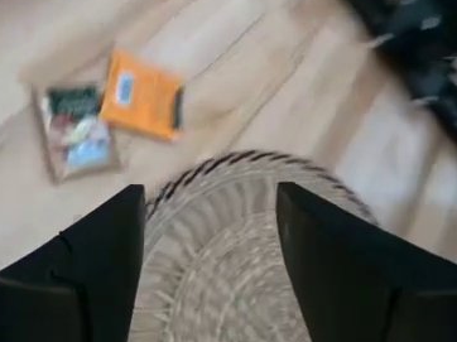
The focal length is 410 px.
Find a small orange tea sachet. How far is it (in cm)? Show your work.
Location: (142, 105)
Edges: (108, 84), (181, 105)
Size in the image = sqrt((181 - 108)**2 + (105 - 84)**2) = 76 px
Physical size ~ 7.1 cm
Depth = focal length * physical size / size in the image = 410 * 7.1 / 76 = 38.3 cm
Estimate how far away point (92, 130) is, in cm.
34.0
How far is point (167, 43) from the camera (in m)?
0.40
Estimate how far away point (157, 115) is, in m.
0.37
